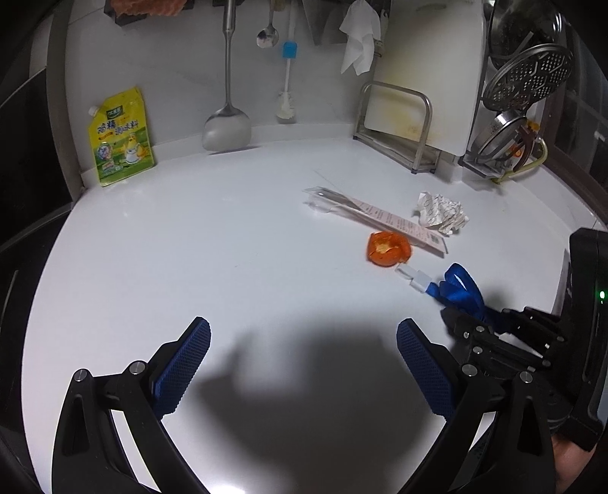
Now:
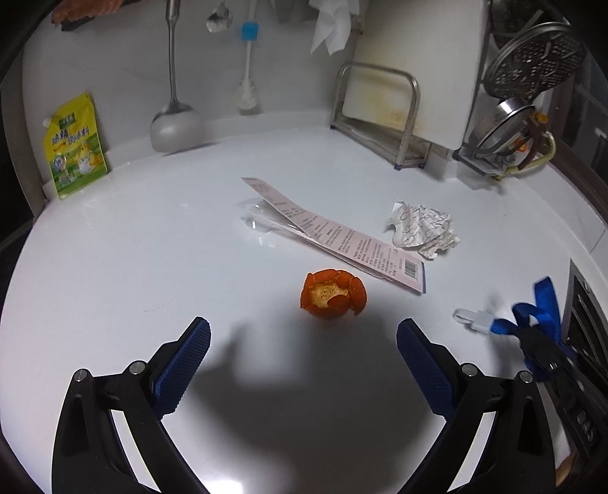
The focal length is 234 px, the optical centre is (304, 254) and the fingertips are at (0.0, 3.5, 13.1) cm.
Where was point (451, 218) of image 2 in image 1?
[460, 204]
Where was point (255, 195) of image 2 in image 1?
[310, 186]
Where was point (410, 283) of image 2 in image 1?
[437, 246]
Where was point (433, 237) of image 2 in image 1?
[449, 216]
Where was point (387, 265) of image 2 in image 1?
[419, 235]
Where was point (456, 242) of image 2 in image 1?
[466, 220]
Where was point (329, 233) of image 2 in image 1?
[376, 213]
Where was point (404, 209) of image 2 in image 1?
[427, 197]
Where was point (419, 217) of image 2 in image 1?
[438, 203]
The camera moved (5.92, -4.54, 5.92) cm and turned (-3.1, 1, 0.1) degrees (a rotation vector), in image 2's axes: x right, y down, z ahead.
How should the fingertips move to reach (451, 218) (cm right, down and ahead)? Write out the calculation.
Match in image 1: (460, 204)
Lens distortion: too large to triangulate
Estimated depth: about 19.1 cm
Right of the camera: about 14.1 cm
Down from the camera: about -3.5 cm
From the fingertips = (right, down, depth) - fingertips = (14.1, -3.5, 19.1) - (0.0, 3.5, 13.1) = (14.1, -7.0, 6.0) cm
If I closed now, would that point be between the fingertips? no
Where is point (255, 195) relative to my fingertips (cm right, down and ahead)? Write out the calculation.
Match in image 1: (310, 186)
Lens distortion: small
Corrected for the turn = (310, 186) rotated by (3.1, -1, -0.1) degrees = (306, 172)
Shift in x = 306 - 255 = 51 px
Pixels from centre = 306 - 304 = 2 px
Depth = (focal length * move right - pixels from centre * move ahead) / shift = (234 * 5.92 - 2 * 5.92) / 51 = (1385.28 - 11.84) / 51 = 1373.44 / 51 = 26.9 cm
Right of the camera: about -6.0 cm
Down from the camera: about -7.0 cm
From the fingertips = (right, down, depth) - fingertips = (-6.0, -7.0, 26.9) - (0.0, 3.5, 13.1) = (-6.0, -10.5, 13.8) cm
If I closed now, would that point be between the fingertips? no
